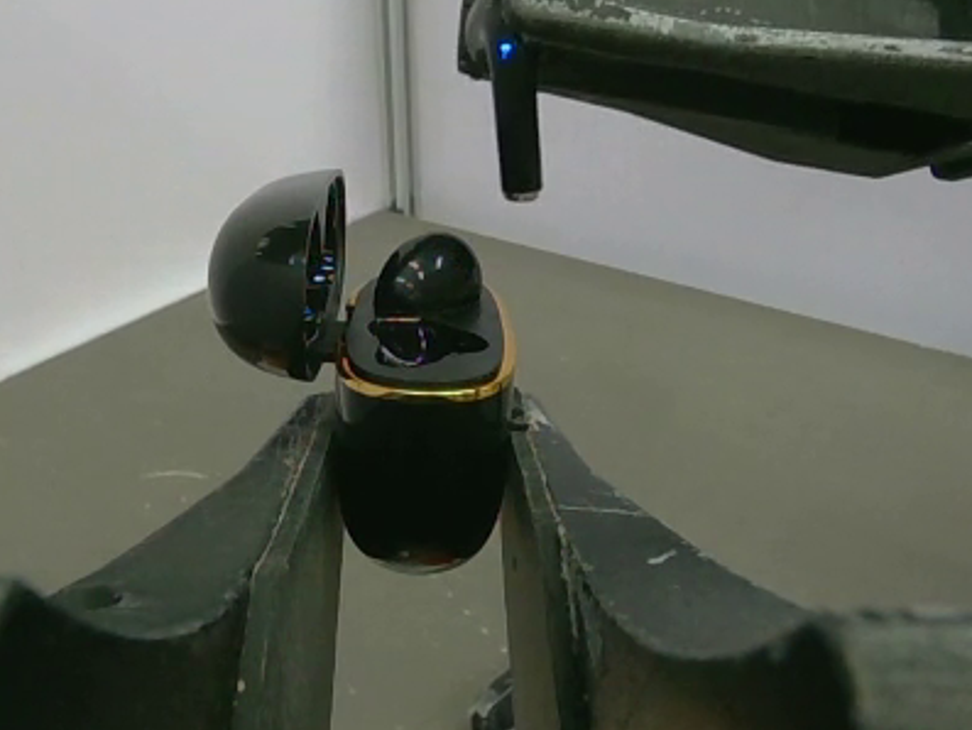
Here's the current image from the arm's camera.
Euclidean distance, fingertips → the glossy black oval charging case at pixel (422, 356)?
The fingertips are 3.7 centimeters from the glossy black oval charging case at pixel (422, 356).

